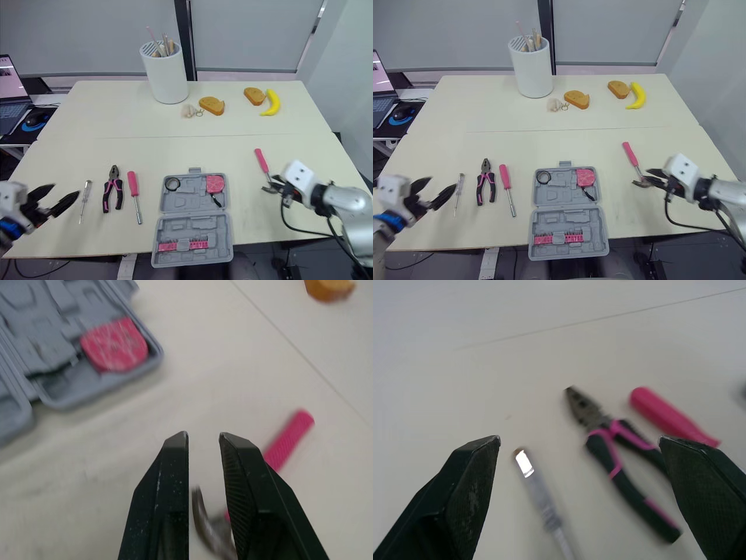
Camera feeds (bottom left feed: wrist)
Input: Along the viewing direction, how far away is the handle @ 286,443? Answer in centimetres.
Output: 22.5cm
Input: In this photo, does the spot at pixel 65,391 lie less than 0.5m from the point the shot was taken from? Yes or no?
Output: yes
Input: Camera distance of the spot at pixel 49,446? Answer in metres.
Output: 0.190m
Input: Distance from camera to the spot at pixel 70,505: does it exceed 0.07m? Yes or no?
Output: yes
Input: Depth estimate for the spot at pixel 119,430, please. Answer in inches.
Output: 8.3in
